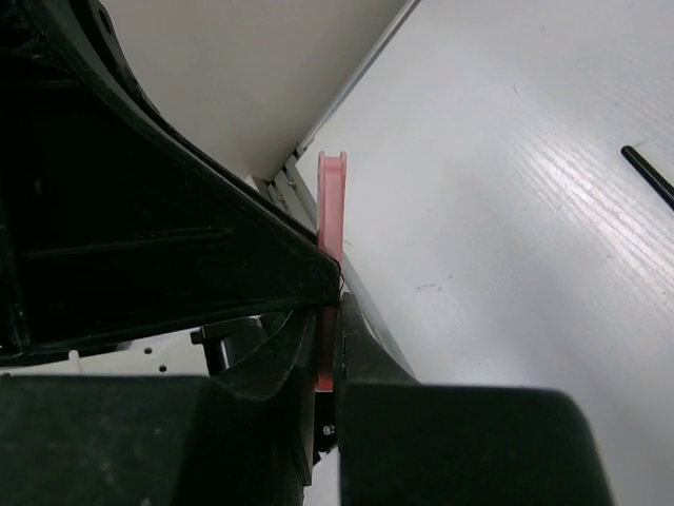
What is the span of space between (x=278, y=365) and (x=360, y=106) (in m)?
0.474

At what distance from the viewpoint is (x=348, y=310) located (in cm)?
12.1

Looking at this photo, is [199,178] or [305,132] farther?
[305,132]

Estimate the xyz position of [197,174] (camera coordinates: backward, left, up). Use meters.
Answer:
(-0.105, 0.038, 0.019)

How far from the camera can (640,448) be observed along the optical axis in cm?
28.4

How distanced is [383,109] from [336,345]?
17.11 inches

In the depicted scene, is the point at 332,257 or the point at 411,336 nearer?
the point at 332,257

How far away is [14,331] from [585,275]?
34.8cm

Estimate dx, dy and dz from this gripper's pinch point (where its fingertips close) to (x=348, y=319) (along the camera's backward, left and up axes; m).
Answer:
(0.037, -0.006, 0.000)

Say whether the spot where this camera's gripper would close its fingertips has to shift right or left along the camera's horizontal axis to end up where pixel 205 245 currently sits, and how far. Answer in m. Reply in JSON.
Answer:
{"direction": "left", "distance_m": 0.032}

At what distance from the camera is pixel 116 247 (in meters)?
0.103

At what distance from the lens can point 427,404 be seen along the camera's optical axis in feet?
0.106

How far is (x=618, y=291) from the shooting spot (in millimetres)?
305

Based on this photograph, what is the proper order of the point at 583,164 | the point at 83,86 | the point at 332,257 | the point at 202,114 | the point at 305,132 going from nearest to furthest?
the point at 83,86 → the point at 332,257 → the point at 583,164 → the point at 202,114 → the point at 305,132

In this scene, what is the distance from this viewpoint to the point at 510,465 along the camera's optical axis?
0.096 feet

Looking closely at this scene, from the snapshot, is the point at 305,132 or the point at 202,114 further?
the point at 305,132

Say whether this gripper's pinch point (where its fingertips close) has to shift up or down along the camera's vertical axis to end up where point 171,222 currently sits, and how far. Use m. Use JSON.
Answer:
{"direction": "up", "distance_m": 0.026}

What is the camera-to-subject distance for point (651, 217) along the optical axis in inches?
11.72

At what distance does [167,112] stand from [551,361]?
48.9cm

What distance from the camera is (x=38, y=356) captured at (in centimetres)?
9.6

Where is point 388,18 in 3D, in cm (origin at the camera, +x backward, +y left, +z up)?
(-52.5, -5.3, 29.6)

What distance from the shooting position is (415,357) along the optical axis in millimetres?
411

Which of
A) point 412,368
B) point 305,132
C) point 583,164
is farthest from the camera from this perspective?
point 305,132

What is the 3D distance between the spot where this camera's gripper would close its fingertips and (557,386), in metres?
0.261

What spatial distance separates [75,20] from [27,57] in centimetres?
1.7

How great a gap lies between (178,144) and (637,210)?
1.074ft

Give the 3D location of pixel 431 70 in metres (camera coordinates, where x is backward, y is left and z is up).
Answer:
(-0.446, -0.092, 0.195)
